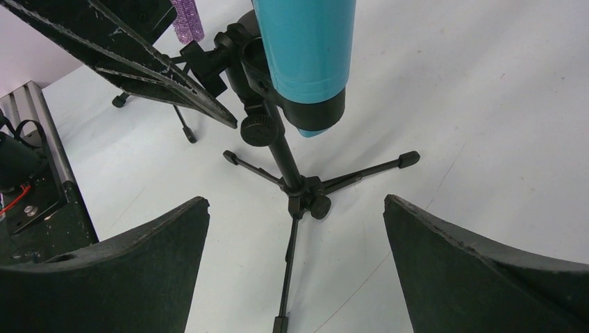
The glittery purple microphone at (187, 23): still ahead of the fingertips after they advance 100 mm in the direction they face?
yes
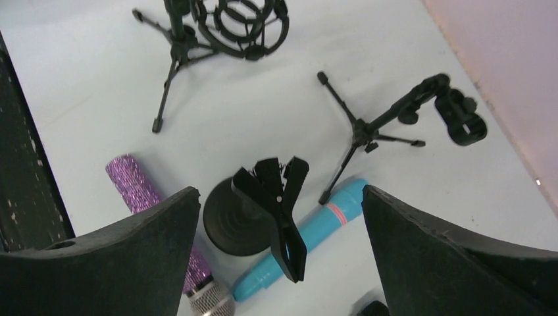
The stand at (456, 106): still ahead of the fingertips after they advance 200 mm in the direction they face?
no
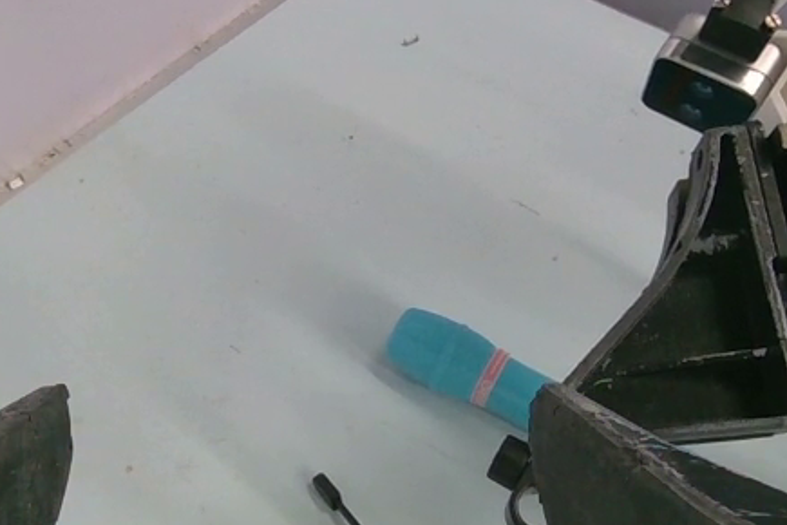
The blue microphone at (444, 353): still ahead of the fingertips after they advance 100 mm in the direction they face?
yes
